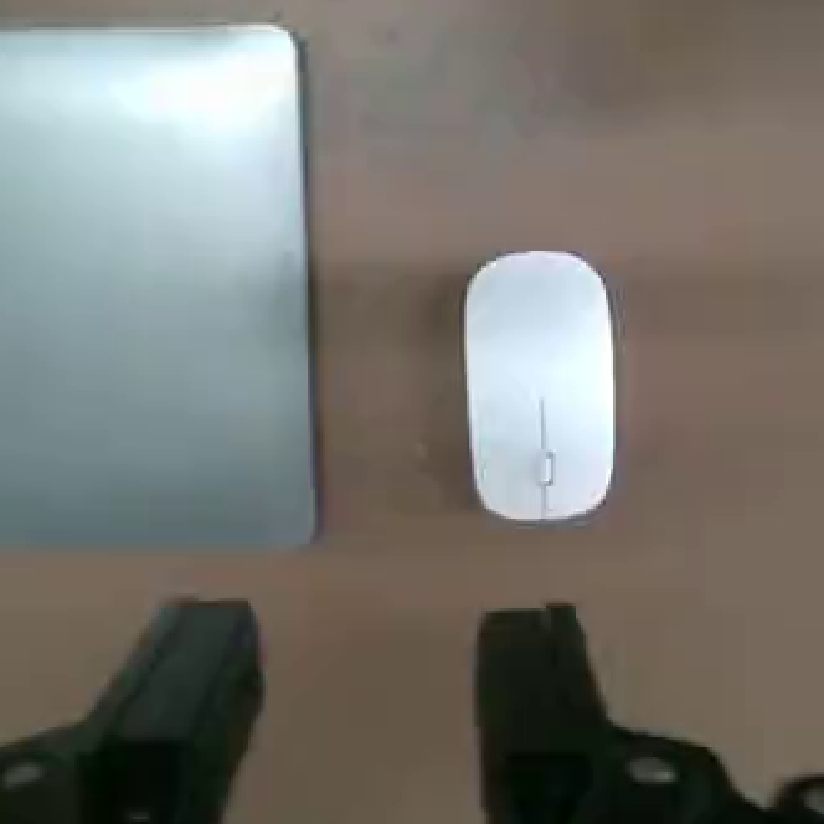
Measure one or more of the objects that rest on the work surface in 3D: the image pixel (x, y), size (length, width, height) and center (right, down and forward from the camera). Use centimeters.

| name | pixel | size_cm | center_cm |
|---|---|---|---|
| white computer mouse | [537, 326] | [11.0, 5.7, 1.7] | [5.1, -1.0, 39.1] |

